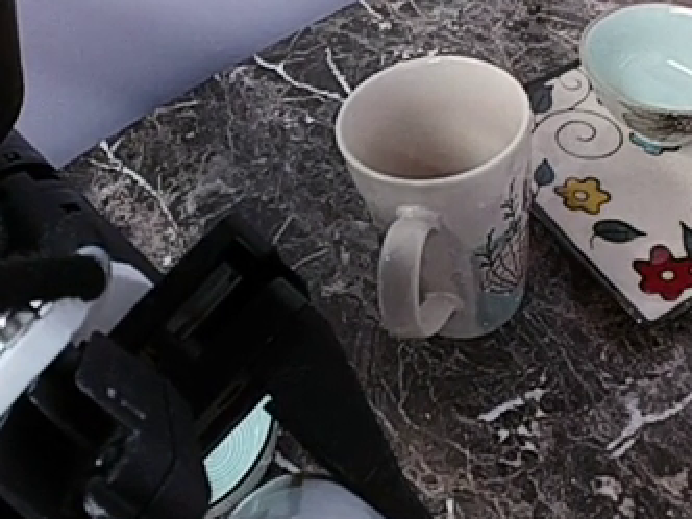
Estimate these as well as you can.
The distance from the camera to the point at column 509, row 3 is 61 cm.
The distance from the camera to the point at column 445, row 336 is 41 cm.
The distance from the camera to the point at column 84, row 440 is 8 cm.
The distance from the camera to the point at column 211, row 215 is 52 cm.
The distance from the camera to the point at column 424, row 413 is 39 cm.
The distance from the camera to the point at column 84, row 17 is 59 cm.
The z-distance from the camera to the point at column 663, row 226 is 42 cm.
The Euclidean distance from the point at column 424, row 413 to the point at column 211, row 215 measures 23 cm.
